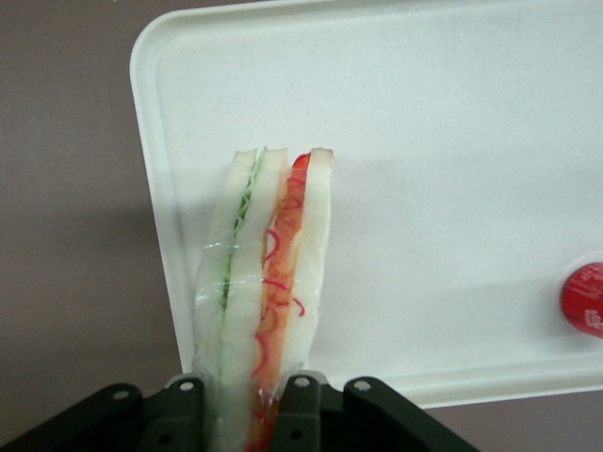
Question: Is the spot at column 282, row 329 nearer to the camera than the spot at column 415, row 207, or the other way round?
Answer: the spot at column 282, row 329

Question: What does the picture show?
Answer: A black gripper is at a plastic-wrapped sandwich over a white tray, with a red object partly visible on the right.

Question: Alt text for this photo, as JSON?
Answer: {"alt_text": "A black gripper at a wrapped sandwich over a white tray, with a round red object at the right edge"}

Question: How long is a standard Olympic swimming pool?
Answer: A standard Olympic swimming pool is 50 metres long.

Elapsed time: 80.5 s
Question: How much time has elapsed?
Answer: 80.5 seconds

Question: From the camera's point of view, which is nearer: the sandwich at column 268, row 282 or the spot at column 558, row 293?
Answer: the sandwich at column 268, row 282

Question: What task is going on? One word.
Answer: Grasping

